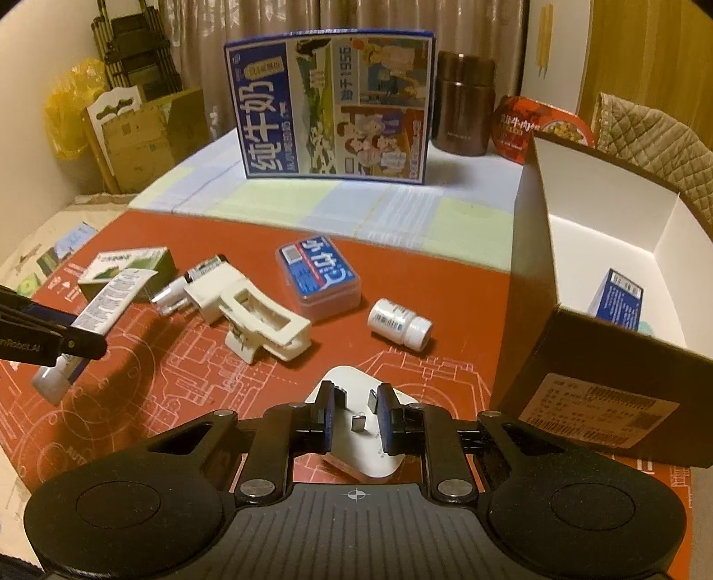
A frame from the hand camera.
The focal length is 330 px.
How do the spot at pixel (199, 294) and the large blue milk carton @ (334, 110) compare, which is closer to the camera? The nearer one is the spot at pixel (199, 294).
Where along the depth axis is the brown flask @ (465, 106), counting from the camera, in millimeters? 504 mm or so.
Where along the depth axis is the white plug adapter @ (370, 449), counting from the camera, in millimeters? Maybe 124 mm.
